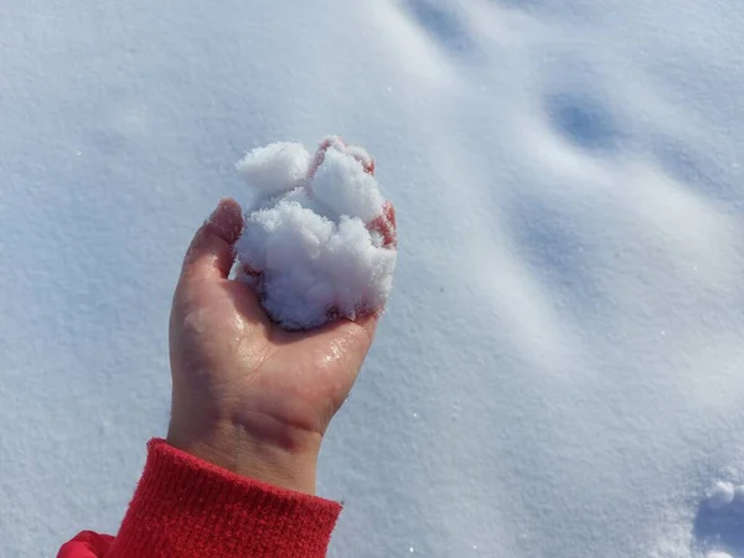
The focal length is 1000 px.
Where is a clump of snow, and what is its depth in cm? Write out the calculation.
Position in the image: (315, 233)
Edge pixels: (298, 144), (332, 318)
Span in pixels = sqrt((332 - 298)^2 + (318 - 144)^2) = 177 px
Real span ≈ 7.2 cm
Distance from the camera = focal length * real span / span in pixels = 1000 * 7.2 / 177 = 40.7 cm
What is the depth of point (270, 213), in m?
0.40
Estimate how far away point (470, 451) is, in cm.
44.4
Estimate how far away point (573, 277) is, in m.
0.49
